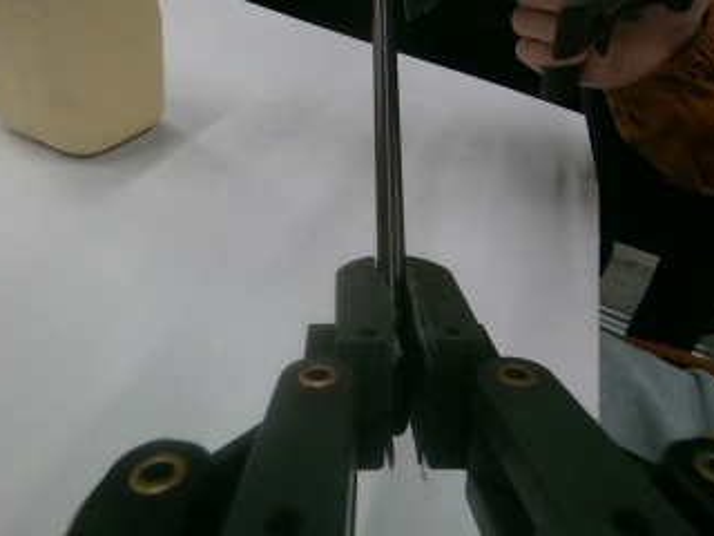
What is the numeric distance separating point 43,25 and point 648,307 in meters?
0.549

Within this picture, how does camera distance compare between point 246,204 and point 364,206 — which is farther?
point 364,206

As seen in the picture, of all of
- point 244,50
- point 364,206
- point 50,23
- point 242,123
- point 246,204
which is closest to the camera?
point 50,23

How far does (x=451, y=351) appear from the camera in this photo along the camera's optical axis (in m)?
0.073

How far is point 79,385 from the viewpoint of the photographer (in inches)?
7.18

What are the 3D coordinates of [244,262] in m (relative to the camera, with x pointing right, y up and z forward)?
(-0.059, 0.003, 0.252)

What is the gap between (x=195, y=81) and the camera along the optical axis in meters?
0.394

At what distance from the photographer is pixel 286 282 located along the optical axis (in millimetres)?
249

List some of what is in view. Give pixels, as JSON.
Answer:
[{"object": "shaft", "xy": [384, 135]}]

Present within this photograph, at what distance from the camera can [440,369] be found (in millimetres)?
73

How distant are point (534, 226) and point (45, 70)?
31.1cm

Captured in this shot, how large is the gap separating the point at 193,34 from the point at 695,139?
0.441 meters

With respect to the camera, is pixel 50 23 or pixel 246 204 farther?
pixel 246 204

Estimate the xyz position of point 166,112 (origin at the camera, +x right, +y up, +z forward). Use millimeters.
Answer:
(-140, 114, 348)

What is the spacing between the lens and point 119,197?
0.268 metres

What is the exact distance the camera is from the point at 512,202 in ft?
1.188

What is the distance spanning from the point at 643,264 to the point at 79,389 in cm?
172.7

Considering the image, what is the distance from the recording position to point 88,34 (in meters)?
0.241
